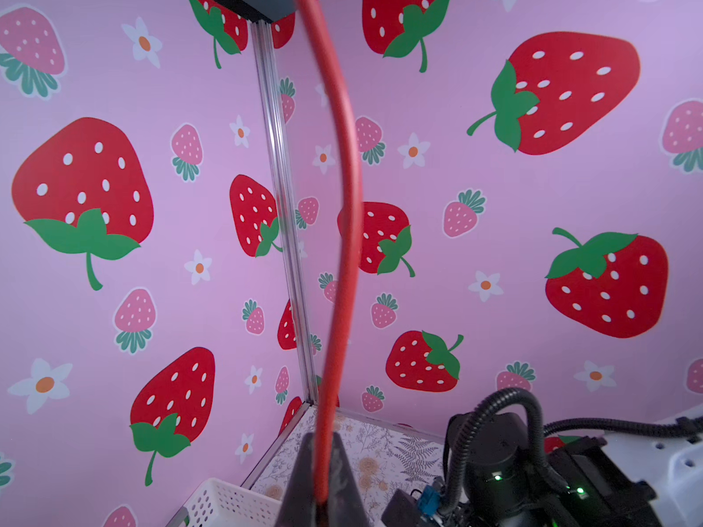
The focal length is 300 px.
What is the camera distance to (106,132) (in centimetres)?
40.3

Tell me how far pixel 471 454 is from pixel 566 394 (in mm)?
525

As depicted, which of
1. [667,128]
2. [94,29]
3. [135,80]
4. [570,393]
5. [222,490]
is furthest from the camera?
[570,393]

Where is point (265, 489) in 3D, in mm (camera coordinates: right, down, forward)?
(-195, 472, 625)

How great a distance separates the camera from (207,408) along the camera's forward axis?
0.57 meters

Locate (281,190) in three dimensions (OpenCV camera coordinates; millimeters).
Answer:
(-185, -174, 756)

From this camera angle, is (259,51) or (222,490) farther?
(259,51)

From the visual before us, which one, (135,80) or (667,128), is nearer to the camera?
(135,80)

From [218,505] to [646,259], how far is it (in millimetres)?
894

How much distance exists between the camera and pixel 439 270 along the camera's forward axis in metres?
0.68

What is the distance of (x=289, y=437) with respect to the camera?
763 mm

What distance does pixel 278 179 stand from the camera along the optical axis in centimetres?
74.9

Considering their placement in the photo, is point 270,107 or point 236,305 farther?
point 270,107

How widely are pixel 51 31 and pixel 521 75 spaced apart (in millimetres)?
679

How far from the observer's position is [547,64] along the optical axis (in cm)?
51.9

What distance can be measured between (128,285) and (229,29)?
0.52m

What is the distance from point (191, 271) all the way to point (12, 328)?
25.2cm

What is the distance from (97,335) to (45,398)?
0.09m

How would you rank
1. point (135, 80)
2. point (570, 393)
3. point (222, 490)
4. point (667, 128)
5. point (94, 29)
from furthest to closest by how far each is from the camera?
point (570, 393)
point (222, 490)
point (667, 128)
point (135, 80)
point (94, 29)

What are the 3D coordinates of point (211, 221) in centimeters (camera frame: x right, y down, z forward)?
(-28.6, -7.8, 57.5)

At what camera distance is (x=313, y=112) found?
2.259ft

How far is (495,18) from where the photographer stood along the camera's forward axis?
0.53 meters

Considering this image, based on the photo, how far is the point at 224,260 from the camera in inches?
24.02
